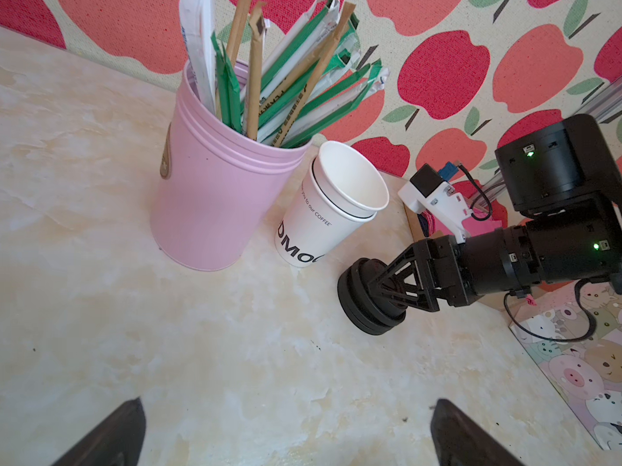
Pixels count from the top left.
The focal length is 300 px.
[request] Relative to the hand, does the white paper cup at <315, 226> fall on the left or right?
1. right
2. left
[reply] 1
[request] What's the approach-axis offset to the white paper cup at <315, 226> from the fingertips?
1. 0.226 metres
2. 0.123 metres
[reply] 1
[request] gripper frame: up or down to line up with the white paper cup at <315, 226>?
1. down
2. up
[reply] 1
